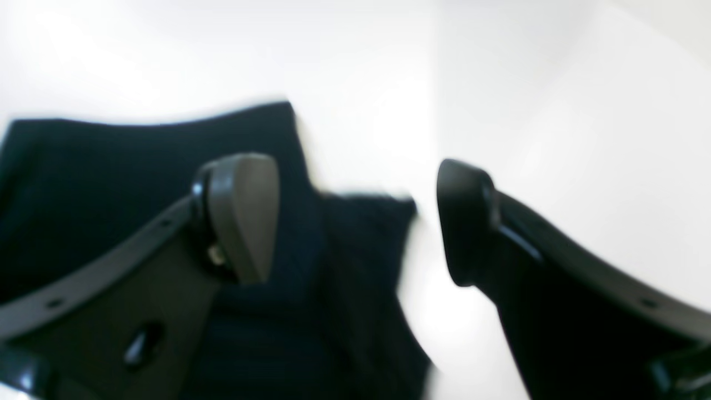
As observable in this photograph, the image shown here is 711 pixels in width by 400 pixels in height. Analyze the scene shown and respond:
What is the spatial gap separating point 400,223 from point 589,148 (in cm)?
19.0

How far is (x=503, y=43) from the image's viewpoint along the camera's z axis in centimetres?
26.0

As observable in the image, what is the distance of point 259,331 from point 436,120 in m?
0.19

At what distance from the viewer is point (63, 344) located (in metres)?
0.04

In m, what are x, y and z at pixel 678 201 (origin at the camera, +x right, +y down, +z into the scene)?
(0.301, 0.001, 0.280)

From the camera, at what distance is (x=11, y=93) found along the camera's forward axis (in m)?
0.17

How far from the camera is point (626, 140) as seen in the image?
0.28m

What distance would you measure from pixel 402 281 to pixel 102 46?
0.805 ft

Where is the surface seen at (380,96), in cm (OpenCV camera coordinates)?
(1.8, -7.7, 22.6)

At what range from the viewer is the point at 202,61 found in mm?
203

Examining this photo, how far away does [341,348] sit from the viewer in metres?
0.17

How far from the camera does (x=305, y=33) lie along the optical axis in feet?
0.73

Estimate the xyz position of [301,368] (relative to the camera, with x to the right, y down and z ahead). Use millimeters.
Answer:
(-30, 90, 164)

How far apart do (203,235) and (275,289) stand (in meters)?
0.10

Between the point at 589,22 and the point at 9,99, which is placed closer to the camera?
the point at 9,99

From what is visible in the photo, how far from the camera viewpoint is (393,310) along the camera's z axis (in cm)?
19.0

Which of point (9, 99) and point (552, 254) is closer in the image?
point (552, 254)

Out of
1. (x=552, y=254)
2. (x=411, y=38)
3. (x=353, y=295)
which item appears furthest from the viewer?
(x=411, y=38)

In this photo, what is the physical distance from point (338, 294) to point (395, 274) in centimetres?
4.6

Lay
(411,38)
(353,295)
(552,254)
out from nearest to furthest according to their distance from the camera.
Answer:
(552,254) < (353,295) < (411,38)

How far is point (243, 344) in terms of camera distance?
0.16m

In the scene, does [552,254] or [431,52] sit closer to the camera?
[552,254]

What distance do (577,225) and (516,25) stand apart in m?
0.18
